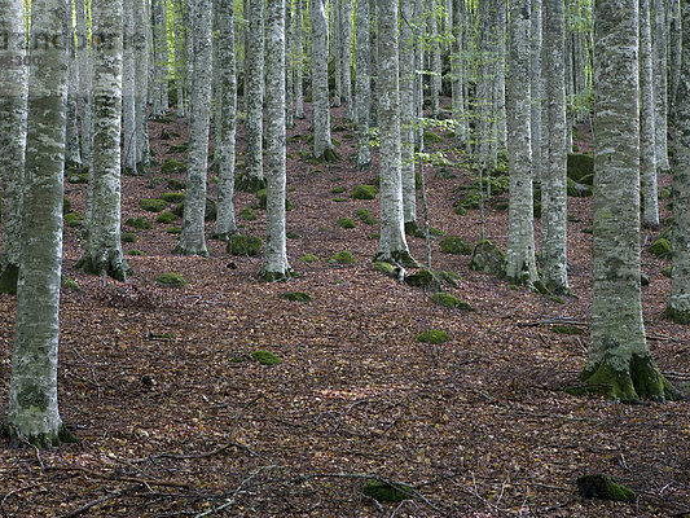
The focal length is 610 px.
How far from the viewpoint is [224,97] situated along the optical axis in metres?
14.5

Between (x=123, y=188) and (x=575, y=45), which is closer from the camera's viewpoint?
(x=123, y=188)

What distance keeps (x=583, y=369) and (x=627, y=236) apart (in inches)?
65.8

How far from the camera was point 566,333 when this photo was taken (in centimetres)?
960

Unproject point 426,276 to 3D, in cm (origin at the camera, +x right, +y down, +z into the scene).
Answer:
(155, 33, 1167)

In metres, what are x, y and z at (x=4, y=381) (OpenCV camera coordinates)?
(-3.15, 1.13, 5.68)

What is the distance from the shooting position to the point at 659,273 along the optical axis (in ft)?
50.1

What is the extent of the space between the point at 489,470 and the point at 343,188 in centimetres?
1746

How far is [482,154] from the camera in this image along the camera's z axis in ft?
60.6

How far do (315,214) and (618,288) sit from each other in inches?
519

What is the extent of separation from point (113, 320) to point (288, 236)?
855cm

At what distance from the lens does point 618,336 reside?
21.3 feet

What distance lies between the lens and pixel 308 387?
6659mm

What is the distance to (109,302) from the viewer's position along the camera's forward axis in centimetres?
837

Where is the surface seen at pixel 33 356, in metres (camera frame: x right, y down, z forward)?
(-2.26, 0.71, 4.45)

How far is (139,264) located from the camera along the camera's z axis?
36.7 ft

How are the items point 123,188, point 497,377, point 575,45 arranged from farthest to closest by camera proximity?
1. point 575,45
2. point 123,188
3. point 497,377

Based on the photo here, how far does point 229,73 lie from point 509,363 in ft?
32.2

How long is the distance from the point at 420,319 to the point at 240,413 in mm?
4512

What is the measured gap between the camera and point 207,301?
9423 millimetres

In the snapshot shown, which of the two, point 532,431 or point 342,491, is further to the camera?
point 532,431

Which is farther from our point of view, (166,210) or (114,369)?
(166,210)

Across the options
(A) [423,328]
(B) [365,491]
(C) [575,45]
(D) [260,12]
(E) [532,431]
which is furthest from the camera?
(C) [575,45]
